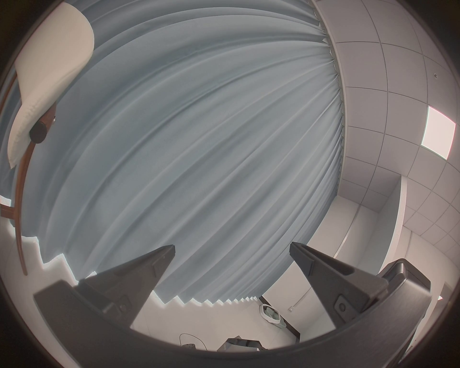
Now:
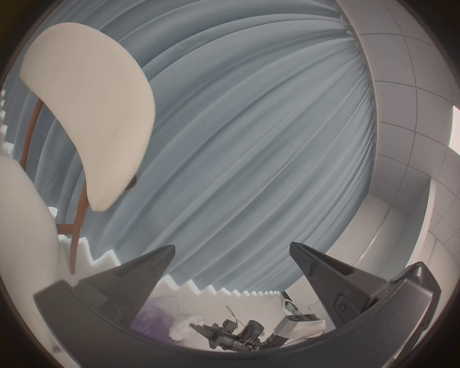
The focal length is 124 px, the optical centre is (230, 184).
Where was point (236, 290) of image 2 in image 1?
[207, 300]
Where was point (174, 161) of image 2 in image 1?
[120, 146]
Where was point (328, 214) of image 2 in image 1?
[298, 214]
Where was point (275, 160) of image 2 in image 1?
[236, 152]
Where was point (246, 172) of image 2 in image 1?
[204, 164]
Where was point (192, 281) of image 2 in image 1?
[155, 293]
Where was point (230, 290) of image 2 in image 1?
[201, 301]
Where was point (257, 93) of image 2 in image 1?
[218, 81]
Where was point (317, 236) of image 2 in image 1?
[289, 236]
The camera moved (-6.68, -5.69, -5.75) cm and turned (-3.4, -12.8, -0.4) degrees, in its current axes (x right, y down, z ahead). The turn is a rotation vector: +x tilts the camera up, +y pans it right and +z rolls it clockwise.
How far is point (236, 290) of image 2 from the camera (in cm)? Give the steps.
In image 1: (207, 300)
Lens distortion: too large to triangulate
Depth: about 105.7 cm
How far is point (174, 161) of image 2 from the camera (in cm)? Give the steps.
In image 1: (120, 146)
Lens distortion: too large to triangulate
Depth: about 41.2 cm
